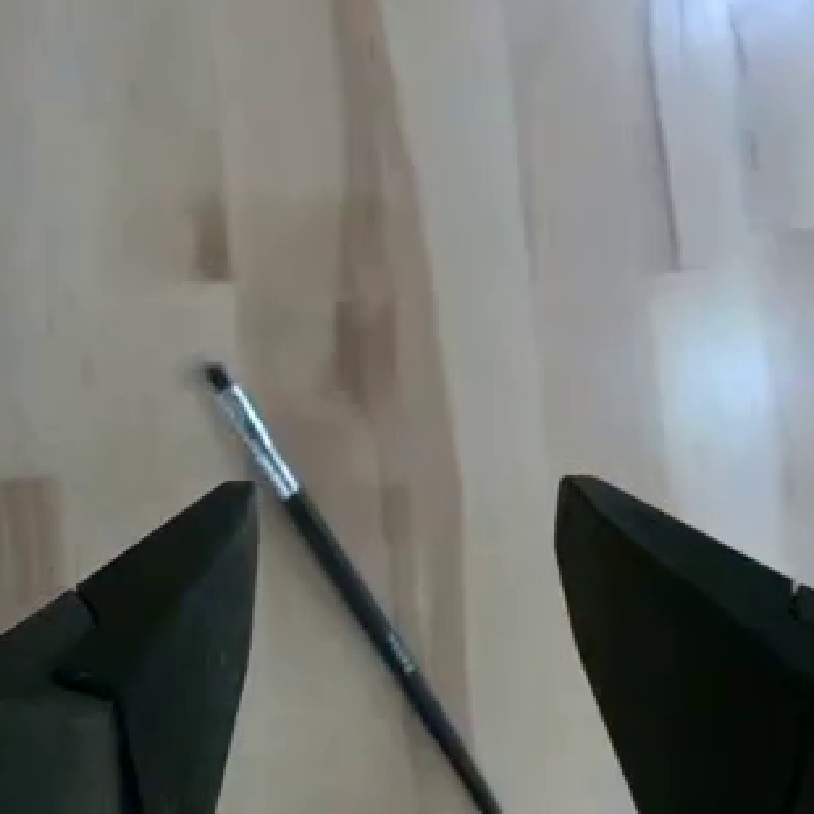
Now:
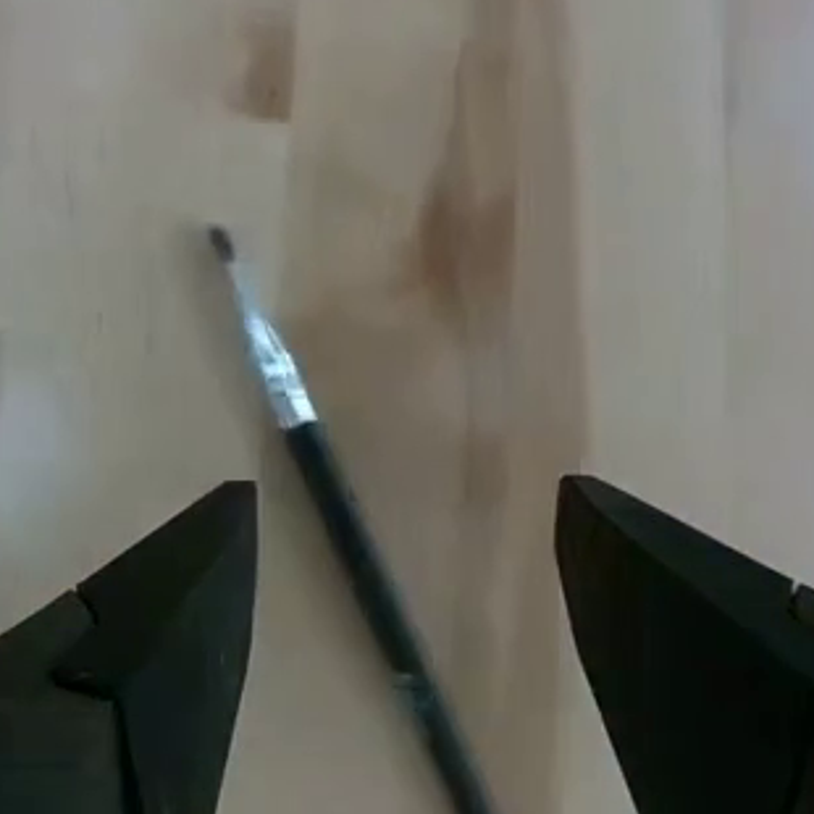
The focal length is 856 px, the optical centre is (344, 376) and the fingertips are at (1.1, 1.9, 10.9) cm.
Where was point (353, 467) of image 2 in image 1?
[327, 519]
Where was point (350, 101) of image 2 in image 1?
[271, 250]
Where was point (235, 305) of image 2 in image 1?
[229, 422]
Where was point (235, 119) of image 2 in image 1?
[192, 284]
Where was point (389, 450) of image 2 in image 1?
[342, 505]
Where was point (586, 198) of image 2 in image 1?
[441, 301]
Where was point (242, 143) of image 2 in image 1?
[201, 302]
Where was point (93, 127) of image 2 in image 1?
[90, 310]
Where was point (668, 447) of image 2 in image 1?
[512, 476]
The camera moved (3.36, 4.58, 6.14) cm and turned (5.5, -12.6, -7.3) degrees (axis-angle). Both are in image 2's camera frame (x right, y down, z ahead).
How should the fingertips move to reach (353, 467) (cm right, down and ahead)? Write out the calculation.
Same point in image 1: (327, 519)
Lens distortion: small
With the camera's turn undone = (327, 519) rotated by (-5.5, 12.6, 7.3) degrees = (494, 617)
Shift in y = 617 − 467 = 150 px
Pixels from centre = 617 − 376 = 241 px
Depth = (focal length × move down − pixels from centre × move ahead) ÷ shift = (856 × 4.58 − 241 × 6.14) ÷ 150 = (3920.48 − 1479.74) ÷ 150 = 2440.74 ÷ 150 = 16.3 cm
Right of the camera = (x − centre x) × depth ÷ focal length = (353 − 344) × 16.3 ÷ 856 = 0.2 cm
Down from the camera = (y − centre y) × depth ÷ focal length = (467 − 376) × 16.3 ÷ 856 = 1.7 cm
Offset = (right, down, depth) − fingertips = (0.2, 1.7, 16.3) − (1.1, 1.9, 10.9) = (-0.9, -0.2, 5.4) cm
Between the fingers? no
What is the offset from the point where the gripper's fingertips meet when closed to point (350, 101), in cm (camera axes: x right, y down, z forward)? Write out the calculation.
Same point in image 1: (271, 250)
Lens distortion: small
With the camera's turn undone = (271, 250) rotated by (-5.5, 12.6, 7.3) degrees = (471, 336)
Shift in y = 336 − 101 = 235 px
Pixels from centre = 336 − 376 = -40 px
Depth = (focal length × move down − pixels from centre × move ahead) ÷ shift = (856 × 4.58 − (-40) × 6.14) ÷ 235 = (3920.48 − (-245.6)) ÷ 235 = 4166.08 ÷ 235 = 17.7 cm
Right of the camera = (x − centre x) × depth ÷ focal length = (350 − 344) × 17.7 ÷ 856 = 0.1 cm
Down from the camera = (y − centre y) × depth ÷ focal length = (101 − 376) × 17.7 ÷ 856 = -5.7 cm
Offset = (right, down, depth) − fingertips = (0.1, -5.7, 17.7) − (1.1, 1.9, 10.9) = (-1.0, -7.6, 6.8) cm
Between the fingers? no
